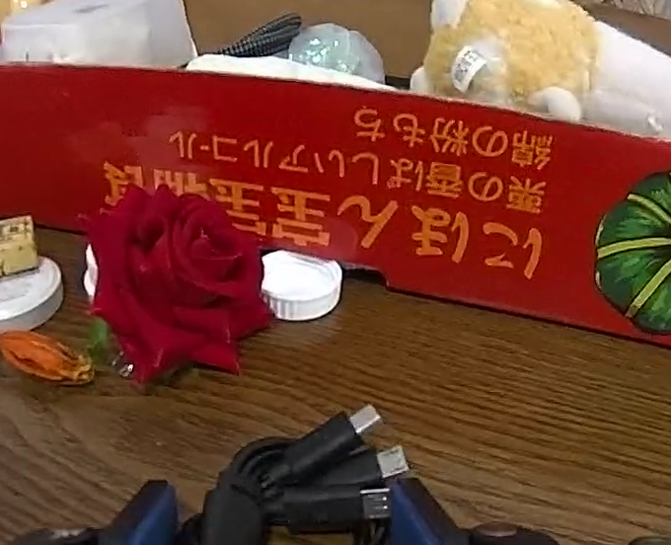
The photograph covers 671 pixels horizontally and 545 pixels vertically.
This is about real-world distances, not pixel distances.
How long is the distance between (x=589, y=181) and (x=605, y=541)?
0.102m

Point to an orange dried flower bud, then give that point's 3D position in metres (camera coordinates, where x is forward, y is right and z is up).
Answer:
[46, 355], at (0.201, -0.084, -0.024)

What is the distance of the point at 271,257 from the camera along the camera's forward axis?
0.817ft

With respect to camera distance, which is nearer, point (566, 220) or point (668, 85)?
point (566, 220)

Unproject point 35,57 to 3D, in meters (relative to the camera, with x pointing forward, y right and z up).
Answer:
(0.247, -0.109, 0.081)

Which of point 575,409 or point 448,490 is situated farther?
point 575,409

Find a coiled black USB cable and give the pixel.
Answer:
(282, 505)

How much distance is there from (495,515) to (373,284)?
0.103 m

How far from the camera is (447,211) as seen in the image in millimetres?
226

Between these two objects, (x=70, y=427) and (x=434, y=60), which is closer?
(x=70, y=427)

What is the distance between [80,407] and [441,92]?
0.475ft

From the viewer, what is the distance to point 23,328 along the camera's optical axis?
22.3cm

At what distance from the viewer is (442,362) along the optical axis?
8.70 inches

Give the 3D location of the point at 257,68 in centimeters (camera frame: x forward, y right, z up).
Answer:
(30.5, -3.3, 8.8)

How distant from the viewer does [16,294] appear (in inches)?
8.96

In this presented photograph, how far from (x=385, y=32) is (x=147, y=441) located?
31.4cm

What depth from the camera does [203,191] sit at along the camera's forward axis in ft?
0.814

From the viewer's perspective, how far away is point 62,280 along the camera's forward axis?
250 millimetres

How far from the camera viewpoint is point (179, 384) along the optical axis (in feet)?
0.684

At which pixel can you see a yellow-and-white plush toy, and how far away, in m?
(538,55), 0.207 m
